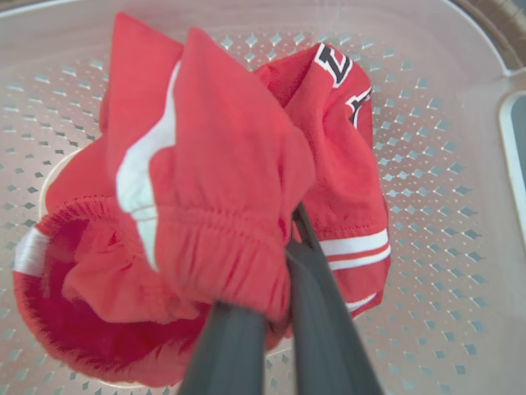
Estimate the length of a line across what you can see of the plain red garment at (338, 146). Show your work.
Physical span ≈ 12.5 cm
Endpoints: (303, 50), (386, 278)
Apparent span = √((386 − 303)² + (278 − 50)²) = 243 px
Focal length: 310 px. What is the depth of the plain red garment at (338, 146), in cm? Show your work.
Distance = focal length × physical span ÷ apparent span = 310 × 12.5 ÷ 243 = 15.9 cm
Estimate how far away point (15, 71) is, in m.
0.128
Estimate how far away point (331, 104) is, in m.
0.146
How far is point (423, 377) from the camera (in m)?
0.174
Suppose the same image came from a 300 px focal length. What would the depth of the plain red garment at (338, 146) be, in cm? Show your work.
Distance = focal length × physical span ÷ apparent span = 300 × 12.5 ÷ 243 = 15.4 cm
